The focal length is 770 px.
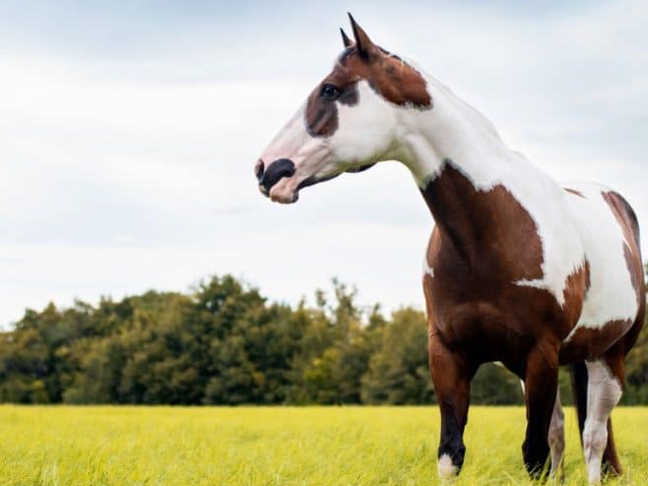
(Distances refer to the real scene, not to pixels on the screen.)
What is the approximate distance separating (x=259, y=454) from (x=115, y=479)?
3123 millimetres

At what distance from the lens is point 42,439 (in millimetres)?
9068

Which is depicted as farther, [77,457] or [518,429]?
[518,429]

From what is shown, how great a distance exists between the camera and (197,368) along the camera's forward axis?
54.1 metres

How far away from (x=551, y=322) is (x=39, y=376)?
210 feet

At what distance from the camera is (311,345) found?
55807 millimetres

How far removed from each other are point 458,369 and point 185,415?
16541 millimetres

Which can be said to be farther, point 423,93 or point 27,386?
point 27,386

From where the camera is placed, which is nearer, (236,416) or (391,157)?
(391,157)

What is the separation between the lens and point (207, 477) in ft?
18.1

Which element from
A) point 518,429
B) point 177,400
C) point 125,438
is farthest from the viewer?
point 177,400

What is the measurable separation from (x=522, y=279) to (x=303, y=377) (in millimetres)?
49121

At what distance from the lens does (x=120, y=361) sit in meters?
56.8

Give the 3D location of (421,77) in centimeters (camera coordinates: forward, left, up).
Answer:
(463, -59, 100)

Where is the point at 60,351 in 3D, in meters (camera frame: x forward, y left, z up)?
(61.87, 20.96, -8.65)

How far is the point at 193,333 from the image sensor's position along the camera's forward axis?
182 feet

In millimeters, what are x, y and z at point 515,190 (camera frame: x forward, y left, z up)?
(4881, -1219, 334)

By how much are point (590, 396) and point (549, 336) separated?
6.41 feet

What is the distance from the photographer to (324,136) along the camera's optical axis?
14.3 ft

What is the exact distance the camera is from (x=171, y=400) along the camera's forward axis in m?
54.3

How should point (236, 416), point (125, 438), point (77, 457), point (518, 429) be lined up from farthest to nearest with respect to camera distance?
point (236, 416), point (518, 429), point (125, 438), point (77, 457)

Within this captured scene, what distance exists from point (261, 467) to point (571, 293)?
9.55ft

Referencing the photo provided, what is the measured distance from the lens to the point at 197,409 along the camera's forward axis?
2710cm
